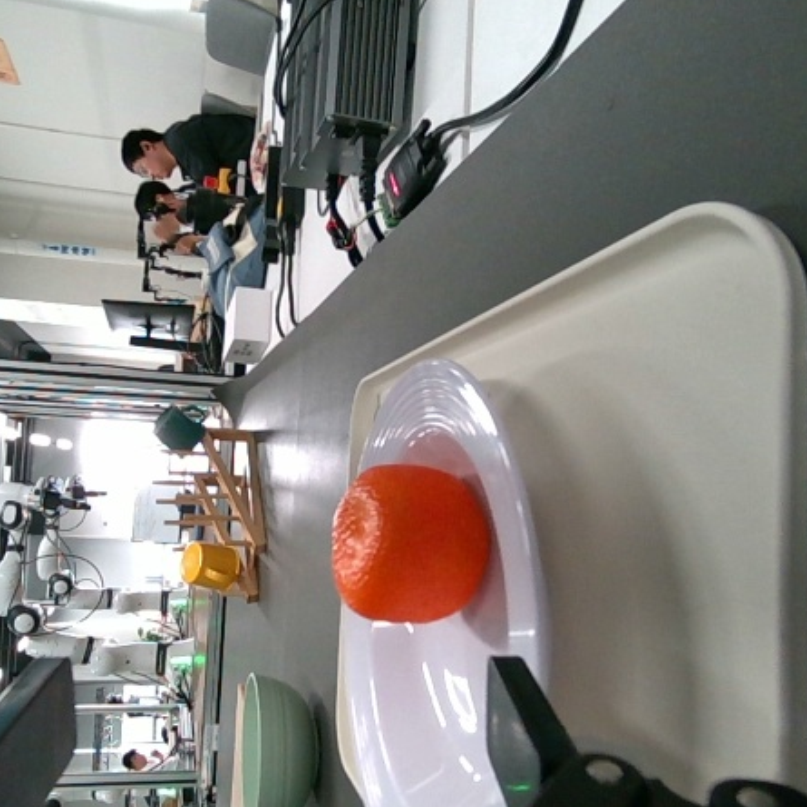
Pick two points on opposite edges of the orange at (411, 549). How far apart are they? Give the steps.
Real size ~ 6.5 cm
Edges: (411, 465), (411, 621)
Size in pixels = 621 - 465 = 156 px
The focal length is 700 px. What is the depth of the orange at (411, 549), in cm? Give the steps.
Depth = focal length * real size / size in pixels = 700 * 6.5 / 156 = 29.2 cm
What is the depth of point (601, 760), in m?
0.107
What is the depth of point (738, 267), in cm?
17.7
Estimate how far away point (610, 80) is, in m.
0.245
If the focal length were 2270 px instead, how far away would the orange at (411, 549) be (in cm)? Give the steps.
Depth = focal length * real size / size in pixels = 2270 * 6.5 / 156 = 94.6 cm
